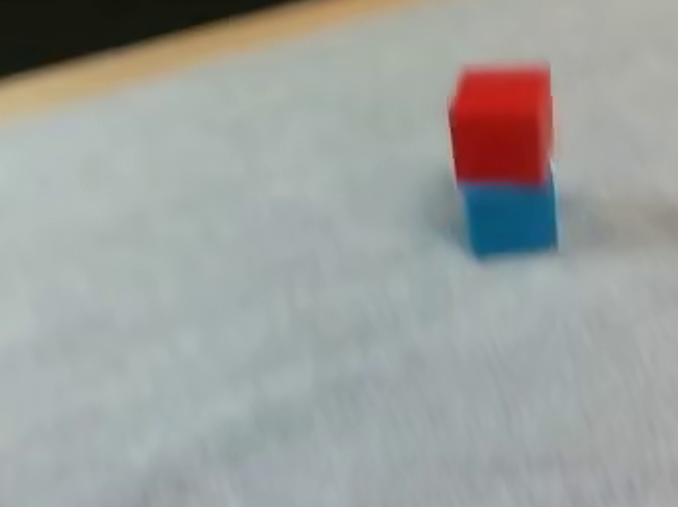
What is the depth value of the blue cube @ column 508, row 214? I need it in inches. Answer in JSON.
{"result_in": 20.8}
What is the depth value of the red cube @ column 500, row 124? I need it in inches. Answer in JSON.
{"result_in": 19.7}
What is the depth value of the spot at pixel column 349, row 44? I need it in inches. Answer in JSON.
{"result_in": 28.4}
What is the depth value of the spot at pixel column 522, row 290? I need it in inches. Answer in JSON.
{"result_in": 20.6}
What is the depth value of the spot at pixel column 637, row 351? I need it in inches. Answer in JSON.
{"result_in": 19.0}
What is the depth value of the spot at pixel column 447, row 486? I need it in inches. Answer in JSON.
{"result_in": 17.4}
